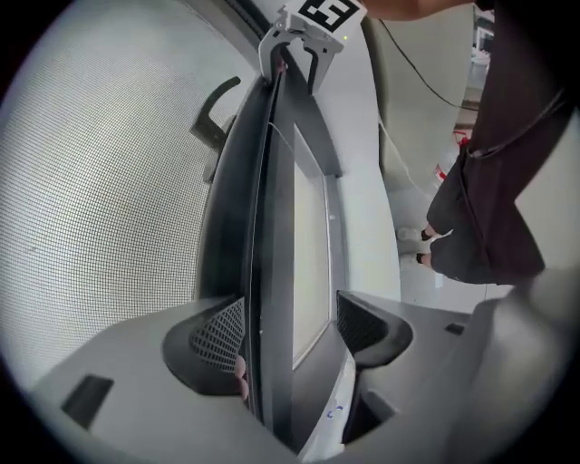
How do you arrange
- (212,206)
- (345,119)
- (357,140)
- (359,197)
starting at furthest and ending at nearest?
(359,197)
(357,140)
(345,119)
(212,206)

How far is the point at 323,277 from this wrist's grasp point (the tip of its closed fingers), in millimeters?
556

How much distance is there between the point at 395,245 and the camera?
617mm

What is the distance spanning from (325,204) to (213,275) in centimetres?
77.0

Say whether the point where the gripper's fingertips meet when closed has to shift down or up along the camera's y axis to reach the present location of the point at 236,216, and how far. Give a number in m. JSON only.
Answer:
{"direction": "up", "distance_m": 0.066}

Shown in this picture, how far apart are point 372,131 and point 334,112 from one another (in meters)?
0.224

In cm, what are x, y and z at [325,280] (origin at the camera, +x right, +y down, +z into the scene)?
(17.1, 24.1, 63.1)

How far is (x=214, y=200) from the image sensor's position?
0.101 meters

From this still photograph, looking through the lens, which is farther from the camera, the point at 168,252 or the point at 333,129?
the point at 333,129

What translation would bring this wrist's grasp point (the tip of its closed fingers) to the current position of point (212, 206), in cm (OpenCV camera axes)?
(-7.1, -7.3, -1.0)

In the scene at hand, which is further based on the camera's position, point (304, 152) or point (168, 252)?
point (304, 152)

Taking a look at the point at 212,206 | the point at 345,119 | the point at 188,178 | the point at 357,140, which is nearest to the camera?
the point at 212,206

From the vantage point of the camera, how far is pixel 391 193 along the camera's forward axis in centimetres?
95.2

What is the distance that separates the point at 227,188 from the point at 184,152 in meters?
0.110

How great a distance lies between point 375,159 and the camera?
715 millimetres

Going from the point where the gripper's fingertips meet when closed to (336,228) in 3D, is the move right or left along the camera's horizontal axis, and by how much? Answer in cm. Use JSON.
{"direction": "right", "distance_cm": 24.8}

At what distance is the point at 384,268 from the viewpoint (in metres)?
0.608

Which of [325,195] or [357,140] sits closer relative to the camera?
[357,140]

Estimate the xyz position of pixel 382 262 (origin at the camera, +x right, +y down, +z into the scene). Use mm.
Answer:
(478, 163, 621)

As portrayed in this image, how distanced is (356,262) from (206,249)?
2.384 ft

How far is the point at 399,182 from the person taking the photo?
0.809 m

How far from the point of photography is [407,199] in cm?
88.2

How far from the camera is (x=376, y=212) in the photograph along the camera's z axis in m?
0.704

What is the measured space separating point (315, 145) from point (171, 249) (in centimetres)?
74.3

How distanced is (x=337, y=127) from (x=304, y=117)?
170mm

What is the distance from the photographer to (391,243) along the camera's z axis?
630mm

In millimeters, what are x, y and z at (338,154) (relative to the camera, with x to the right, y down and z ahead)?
(275, -441, 703)
